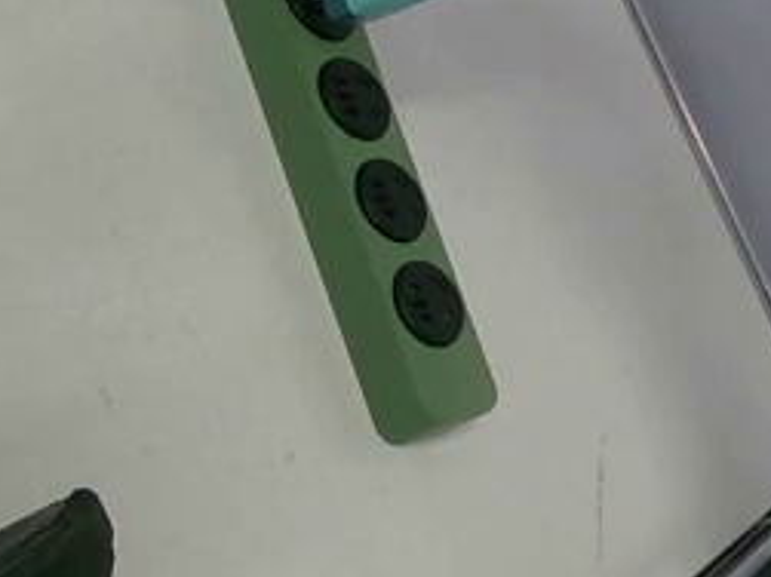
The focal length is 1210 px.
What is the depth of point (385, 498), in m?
0.473
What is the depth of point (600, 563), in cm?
55.7
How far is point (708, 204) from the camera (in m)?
0.748
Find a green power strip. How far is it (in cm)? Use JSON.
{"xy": [339, 136], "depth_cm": 47.8}
